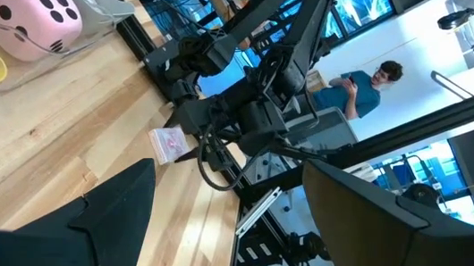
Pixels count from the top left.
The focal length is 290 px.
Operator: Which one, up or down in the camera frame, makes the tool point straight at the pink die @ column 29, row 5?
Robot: Up.
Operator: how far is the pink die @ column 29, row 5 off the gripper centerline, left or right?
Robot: 21.4 centimetres left.
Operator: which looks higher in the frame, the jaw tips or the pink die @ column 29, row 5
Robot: The pink die @ column 29, row 5.
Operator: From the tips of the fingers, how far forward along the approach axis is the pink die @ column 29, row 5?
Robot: 25.5 centimetres.
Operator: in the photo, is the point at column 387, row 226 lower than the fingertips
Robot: Yes.
